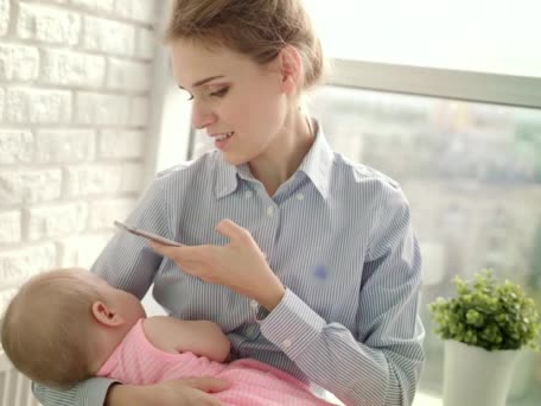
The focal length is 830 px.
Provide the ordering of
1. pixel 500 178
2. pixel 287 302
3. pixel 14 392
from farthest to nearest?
1. pixel 500 178
2. pixel 14 392
3. pixel 287 302

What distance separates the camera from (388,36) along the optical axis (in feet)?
8.98

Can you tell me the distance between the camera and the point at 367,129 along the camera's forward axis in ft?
9.27

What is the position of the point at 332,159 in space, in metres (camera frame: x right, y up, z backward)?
(0.14, 0.10, -1.87)

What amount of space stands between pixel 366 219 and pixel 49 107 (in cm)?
98

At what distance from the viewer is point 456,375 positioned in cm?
234

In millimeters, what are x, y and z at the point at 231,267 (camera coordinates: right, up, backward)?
(-74, -124, -1603)

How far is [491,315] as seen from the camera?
2309 mm

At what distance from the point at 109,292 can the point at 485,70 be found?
148 centimetres

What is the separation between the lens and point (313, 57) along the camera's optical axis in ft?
5.90

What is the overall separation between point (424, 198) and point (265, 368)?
1.22 m

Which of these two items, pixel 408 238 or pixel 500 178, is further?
pixel 500 178

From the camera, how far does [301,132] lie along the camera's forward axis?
1897mm

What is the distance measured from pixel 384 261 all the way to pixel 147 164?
49.6 inches

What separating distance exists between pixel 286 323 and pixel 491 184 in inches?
49.7

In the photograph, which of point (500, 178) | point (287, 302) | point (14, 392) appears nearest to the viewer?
point (287, 302)

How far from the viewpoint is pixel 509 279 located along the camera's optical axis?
8.71 ft

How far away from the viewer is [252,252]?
1614 millimetres

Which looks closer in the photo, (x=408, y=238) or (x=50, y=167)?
(x=408, y=238)

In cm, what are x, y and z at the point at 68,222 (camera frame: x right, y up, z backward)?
(-59, -6, -243)

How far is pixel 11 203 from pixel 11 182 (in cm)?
6

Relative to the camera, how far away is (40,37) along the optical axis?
217 cm

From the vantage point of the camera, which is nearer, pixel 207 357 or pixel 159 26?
pixel 207 357
